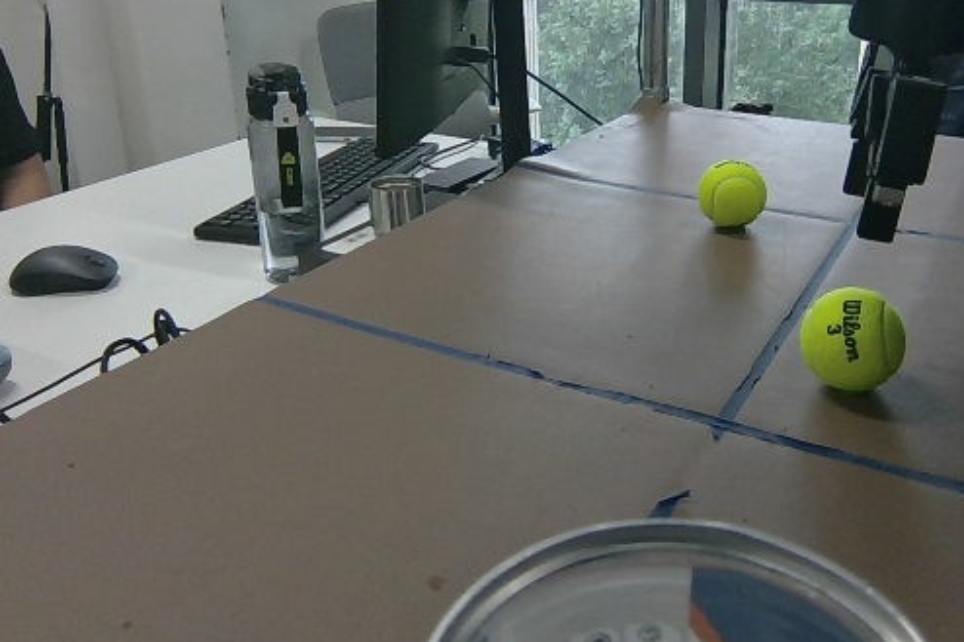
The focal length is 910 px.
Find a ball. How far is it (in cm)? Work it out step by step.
Pixel: (849, 328)
Edges: (852, 287), (852, 391)
Size in pixels = 391 - 287 = 104 px
Physical size: about 6.7 cm
Depth = focal length * physical size / size in pixels = 910 * 6.7 / 104 = 58.6 cm
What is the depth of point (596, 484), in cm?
51.3
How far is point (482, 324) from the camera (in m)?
0.702
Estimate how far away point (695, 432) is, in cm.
56.3
